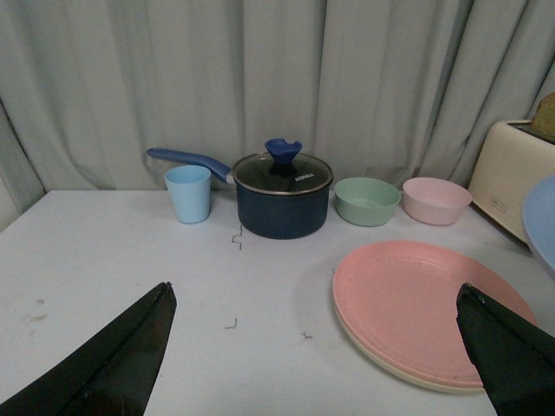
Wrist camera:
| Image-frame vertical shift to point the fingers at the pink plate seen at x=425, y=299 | Down. |
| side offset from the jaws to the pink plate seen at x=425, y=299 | Right by 7 inches. |
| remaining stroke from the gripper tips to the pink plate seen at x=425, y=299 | 10 inches. |
